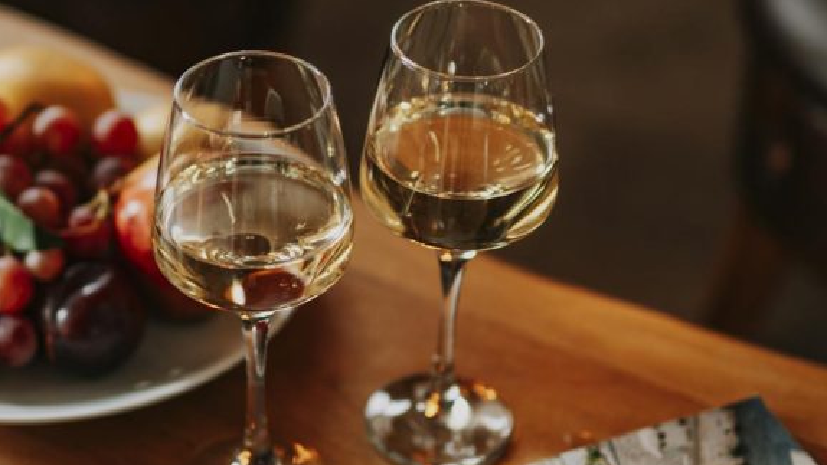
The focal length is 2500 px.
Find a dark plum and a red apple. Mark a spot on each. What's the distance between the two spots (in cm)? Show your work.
Dark plum: pixel (92, 317), depth: about 110.6 cm
Red apple: pixel (140, 242), depth: about 113.0 cm
Difference in the image plane: about 3.8 cm
Depth difference = 113.0 - 110.6 = 2.4 cm
Total distance = sqrt(difference in the image plane^2 + depth difference^2) = sqrt(3.8^2 + 2.4^2) = 4.5 cm
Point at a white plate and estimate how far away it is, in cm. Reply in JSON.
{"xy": [6, 389], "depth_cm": 112.3}
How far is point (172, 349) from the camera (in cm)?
115.1
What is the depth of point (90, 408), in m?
1.106
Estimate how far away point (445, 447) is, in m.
1.114
